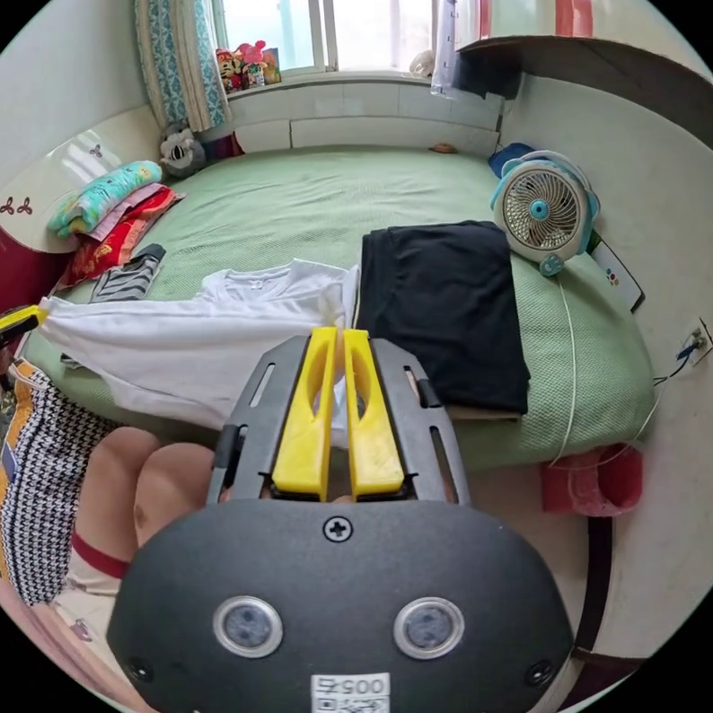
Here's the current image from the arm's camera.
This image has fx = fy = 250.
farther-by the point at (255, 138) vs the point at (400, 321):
846 millimeters
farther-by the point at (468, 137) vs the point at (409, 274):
776 millimeters
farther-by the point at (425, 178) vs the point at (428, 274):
531 millimeters
